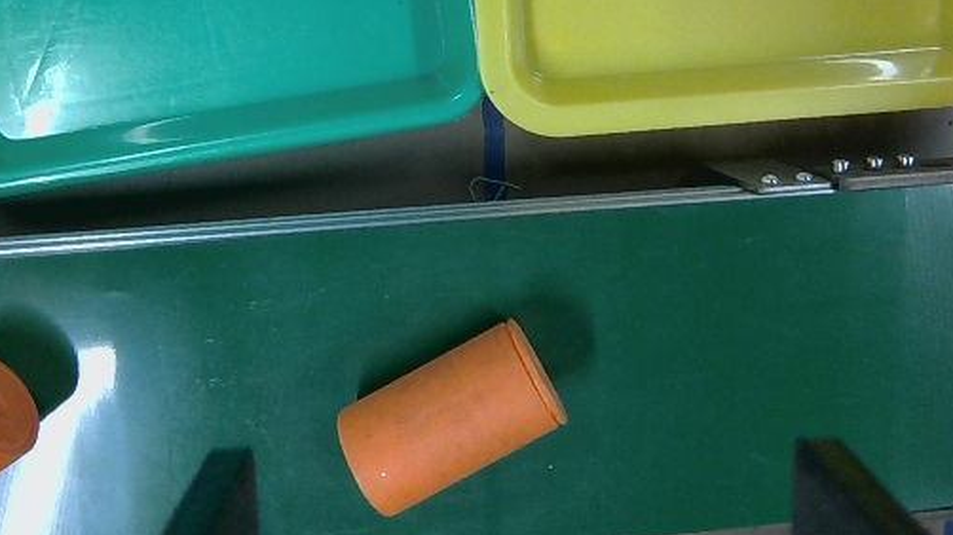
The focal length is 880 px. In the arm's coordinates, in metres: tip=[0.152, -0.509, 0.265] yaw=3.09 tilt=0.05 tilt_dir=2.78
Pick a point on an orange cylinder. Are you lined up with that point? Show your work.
Orange cylinder: pixel (481, 401)
Where the gripper would land: (459, 236)
Error right in the image ≈ 0.006 m
Error up in the image ≈ -0.060 m
Image right, in the arm's axes = (cos(yaw), sin(yaw)) = (cos(3.09), sin(3.09)) = (-0.999, 0.052)
Image up, in the arm's axes = (-sin(yaw), cos(yaw)) = (-0.052, -0.999)
Move = error right × image right + error up × image up = 0.006 × (-0.999, 0.052) + (-0.060) × (-0.052, -0.999) = (-0.003, 0.060) m
New position = tip + move = (0.152, -0.509) + (-0.003, 0.060) = (0.149, -0.449) m
Distance to move = √((-0.003)² + 0.060²) = 0.060 m
Lined up (within 0.02 m)? 0.060 ≥ 0.02, so no
